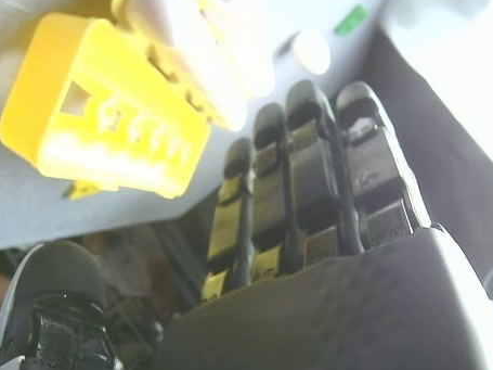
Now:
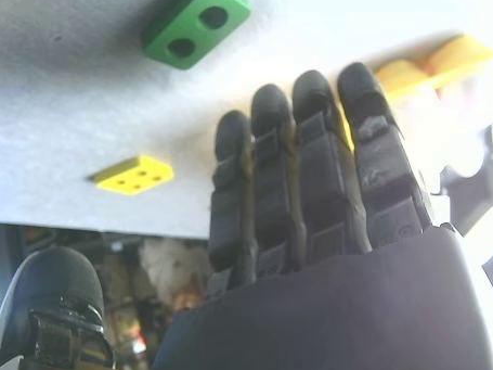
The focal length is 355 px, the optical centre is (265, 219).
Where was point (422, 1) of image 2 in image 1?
out of view
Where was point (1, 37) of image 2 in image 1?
out of view
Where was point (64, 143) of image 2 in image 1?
out of view
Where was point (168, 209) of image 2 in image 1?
[9, 224]
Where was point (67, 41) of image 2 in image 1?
out of view
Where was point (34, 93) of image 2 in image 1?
out of view
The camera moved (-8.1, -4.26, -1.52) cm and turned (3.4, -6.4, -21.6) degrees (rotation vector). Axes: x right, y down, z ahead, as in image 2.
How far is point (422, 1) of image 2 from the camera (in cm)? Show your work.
In image 1: out of view, so can't triangulate
Depth ≈ 17.0 cm
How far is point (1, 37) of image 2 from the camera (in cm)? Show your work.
In image 1: out of view, so can't triangulate
Depth ≈ 11.9 cm
